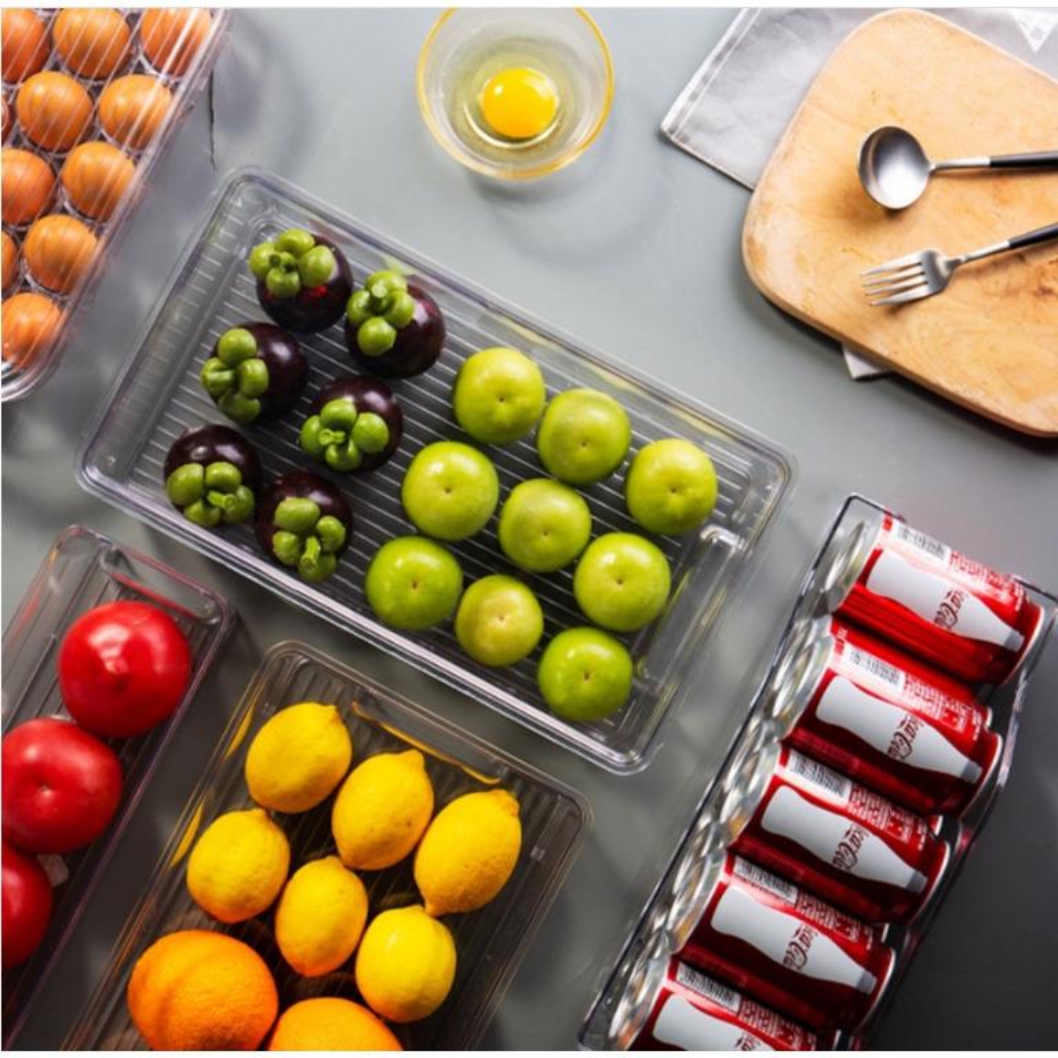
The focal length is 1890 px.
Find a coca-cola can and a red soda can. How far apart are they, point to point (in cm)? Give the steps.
Coca-cola can: at (883, 719), depth ≈ 95.1 cm
Red soda can: at (834, 838), depth ≈ 95.2 cm
Difference across the image ≈ 6.5 cm
Depth difference = 95.2 - 95.1 = 0.1 cm
Straight-line distance = sqrt(difference across the image^2 + depth difference^2) = sqrt(6.5^2 + 0.1^2) = 6.5 cm
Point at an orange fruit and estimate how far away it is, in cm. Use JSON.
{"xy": [201, 993], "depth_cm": 94.7}
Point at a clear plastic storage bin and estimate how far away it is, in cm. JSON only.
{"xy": [426, 419], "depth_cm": 103.2}
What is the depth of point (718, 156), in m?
1.059
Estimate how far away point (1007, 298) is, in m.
1.048
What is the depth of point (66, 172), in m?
1.008
